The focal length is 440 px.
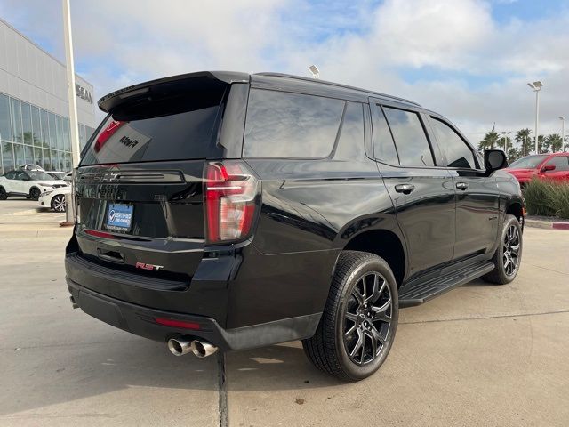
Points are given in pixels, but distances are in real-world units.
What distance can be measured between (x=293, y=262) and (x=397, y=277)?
133cm

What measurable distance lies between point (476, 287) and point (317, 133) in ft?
11.0

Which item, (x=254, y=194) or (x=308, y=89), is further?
(x=308, y=89)

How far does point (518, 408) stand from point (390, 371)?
0.80 metres

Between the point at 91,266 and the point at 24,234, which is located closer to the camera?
the point at 91,266

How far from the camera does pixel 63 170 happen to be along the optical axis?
127 ft

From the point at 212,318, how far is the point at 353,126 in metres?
1.67

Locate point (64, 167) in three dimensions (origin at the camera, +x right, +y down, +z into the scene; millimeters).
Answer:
(-19239, -4003, 38812)

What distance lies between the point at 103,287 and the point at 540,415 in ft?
8.71

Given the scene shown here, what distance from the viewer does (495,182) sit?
15.5ft

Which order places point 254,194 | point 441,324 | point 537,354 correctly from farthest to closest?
point 441,324
point 537,354
point 254,194

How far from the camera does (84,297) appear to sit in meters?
2.84

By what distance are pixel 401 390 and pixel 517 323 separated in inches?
69.4

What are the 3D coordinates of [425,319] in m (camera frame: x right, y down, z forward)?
(1.30, 0.98, 4.10)

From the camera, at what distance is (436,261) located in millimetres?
3756

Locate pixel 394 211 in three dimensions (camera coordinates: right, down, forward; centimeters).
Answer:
(77, -2, 313)

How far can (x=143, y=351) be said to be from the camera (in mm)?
3514

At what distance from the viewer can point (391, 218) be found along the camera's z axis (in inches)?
122

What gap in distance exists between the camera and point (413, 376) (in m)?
3.01

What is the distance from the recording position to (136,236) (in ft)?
8.50

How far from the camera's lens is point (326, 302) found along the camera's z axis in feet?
8.86

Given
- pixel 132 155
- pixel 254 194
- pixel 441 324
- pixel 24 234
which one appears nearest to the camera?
pixel 254 194

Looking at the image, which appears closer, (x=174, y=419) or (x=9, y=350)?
(x=174, y=419)
